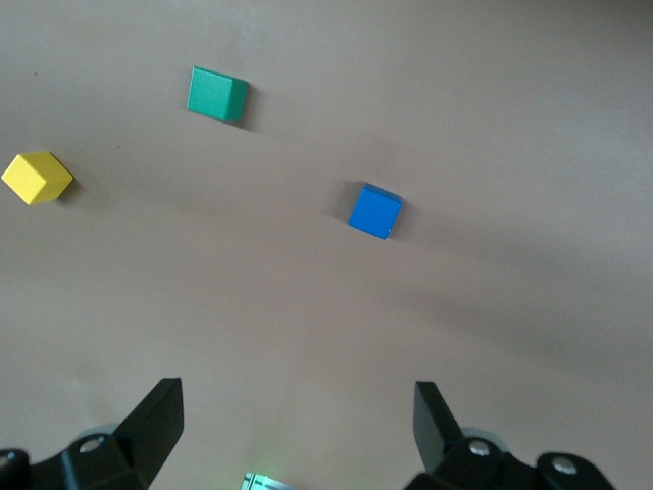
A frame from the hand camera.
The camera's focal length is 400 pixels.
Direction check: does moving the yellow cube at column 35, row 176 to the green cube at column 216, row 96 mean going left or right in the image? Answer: right
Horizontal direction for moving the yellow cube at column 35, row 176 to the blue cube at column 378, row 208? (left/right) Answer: right
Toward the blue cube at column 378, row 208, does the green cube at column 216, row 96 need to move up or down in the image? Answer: down
